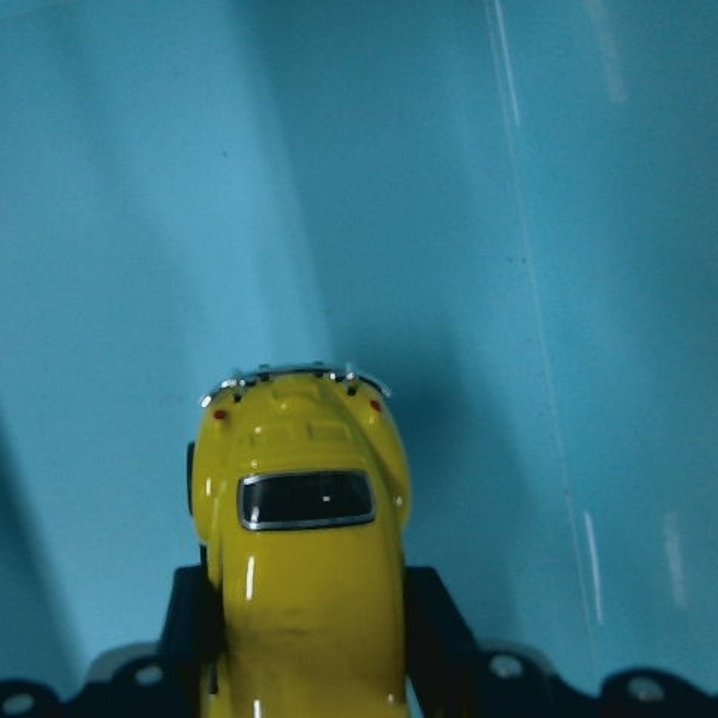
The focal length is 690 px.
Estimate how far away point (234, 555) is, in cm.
13.1
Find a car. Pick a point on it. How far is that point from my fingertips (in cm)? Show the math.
Where the fingertips would meet: at (304, 614), depth ~ 16.0 cm
Car: at (299, 479), depth ~ 13.4 cm
Forward = object depth - fingertip depth = 13.4 - 16.0 = -2.6 cm
Right of the fingertips ~ -0.3 cm
Down from the fingertips ~ -3.6 cm
Total distance = sqrt(forward**2 + right**2 + down**2) = sqrt((-2.6)**2 + (-0.3)**2 + (-3.6)**2) = 4.5 cm
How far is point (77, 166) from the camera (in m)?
0.186
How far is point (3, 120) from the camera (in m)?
0.183
